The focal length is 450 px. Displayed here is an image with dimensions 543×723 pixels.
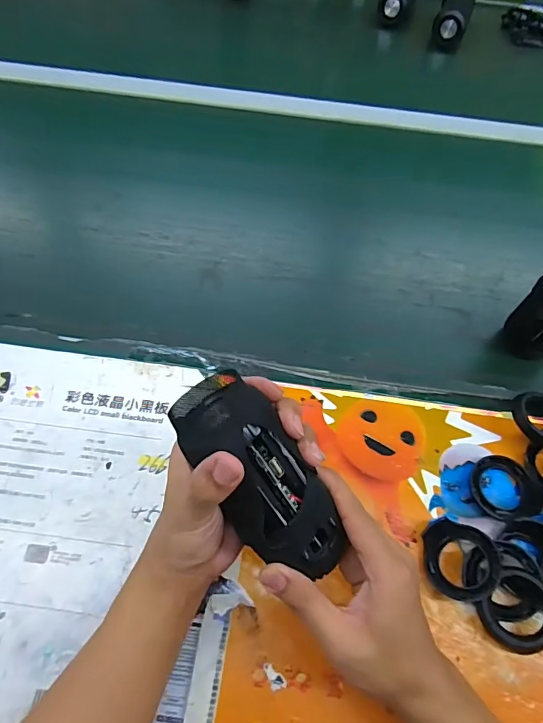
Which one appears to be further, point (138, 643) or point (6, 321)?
point (6, 321)

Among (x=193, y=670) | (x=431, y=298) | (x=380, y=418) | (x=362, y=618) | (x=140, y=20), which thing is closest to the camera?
(x=362, y=618)

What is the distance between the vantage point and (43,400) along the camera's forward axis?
1.549 ft

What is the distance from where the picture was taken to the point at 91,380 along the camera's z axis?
1.582 ft

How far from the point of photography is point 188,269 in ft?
1.87

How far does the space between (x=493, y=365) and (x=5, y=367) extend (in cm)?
56.1

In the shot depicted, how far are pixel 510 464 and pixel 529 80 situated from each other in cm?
97.4

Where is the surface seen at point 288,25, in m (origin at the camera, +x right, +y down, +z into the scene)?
(0.039, -0.765, 1.010)

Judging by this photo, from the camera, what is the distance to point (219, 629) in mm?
370

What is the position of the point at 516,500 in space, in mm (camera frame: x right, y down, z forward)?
(239, 136, 433)

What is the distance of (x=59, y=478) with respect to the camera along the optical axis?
432mm

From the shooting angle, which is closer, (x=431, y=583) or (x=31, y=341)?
(x=431, y=583)

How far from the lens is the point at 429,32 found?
0.97m

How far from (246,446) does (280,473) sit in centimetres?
3.1

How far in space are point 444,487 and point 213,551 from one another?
0.24 m

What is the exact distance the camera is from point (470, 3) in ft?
3.11

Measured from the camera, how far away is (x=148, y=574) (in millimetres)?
316

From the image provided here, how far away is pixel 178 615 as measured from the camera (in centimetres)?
32.2

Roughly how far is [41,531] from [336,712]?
29.0 cm

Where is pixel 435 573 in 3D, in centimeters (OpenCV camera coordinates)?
(14.5, 18.8, 39.3)

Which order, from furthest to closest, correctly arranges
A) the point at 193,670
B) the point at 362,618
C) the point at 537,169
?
the point at 537,169, the point at 193,670, the point at 362,618

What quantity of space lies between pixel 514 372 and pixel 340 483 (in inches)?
13.44

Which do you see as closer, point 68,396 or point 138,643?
point 138,643
